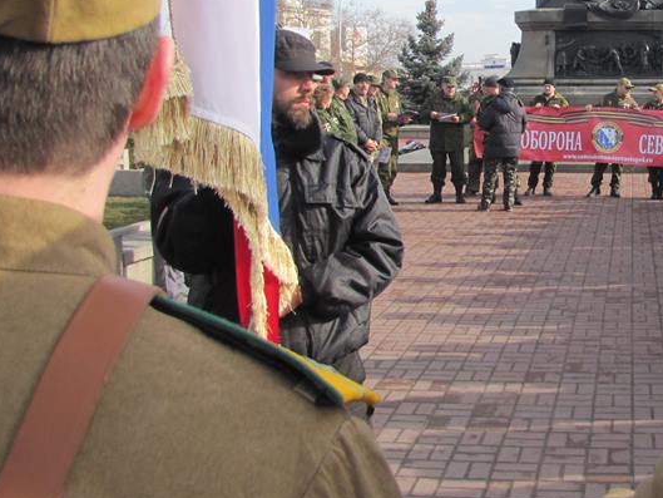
Looking at this photo, what's the depth of the bearded man in black jacket located at (x=326, y=220), in metres? Answer in JSON.
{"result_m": 4.26}

